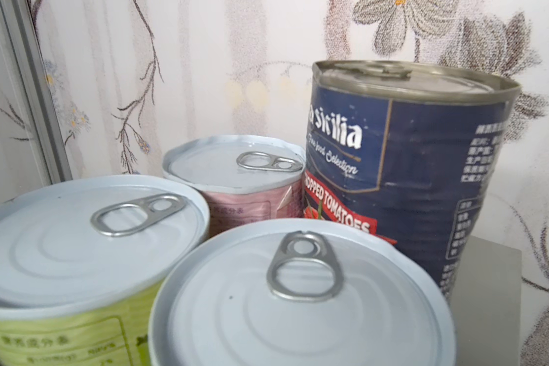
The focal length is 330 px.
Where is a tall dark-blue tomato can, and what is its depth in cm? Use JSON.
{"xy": [407, 123], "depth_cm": 9.7}
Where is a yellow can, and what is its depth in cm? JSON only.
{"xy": [52, 271], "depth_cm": 9.7}
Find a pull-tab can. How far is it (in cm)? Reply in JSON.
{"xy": [245, 170], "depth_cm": 16.4}
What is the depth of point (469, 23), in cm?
29.0
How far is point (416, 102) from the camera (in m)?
0.094
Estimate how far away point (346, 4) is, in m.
0.331
